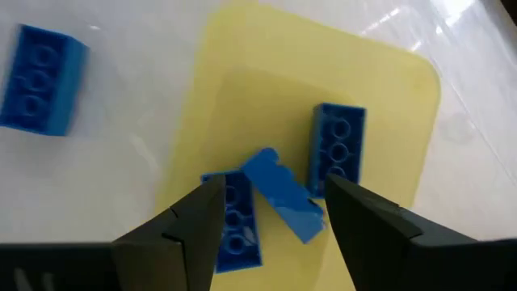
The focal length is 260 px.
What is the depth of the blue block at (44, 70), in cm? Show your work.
True size ≈ 6.3 cm
Edges: (30, 131), (54, 32)
Size in the image = √((54 - 30)² + (131 - 32)²) = 102 px
Distance = focal length · true size / size in the image = 260 · 6.3 / 102 = 16.1 cm
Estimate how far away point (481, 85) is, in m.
0.22
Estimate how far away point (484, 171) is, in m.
0.21
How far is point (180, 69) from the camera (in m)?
0.19
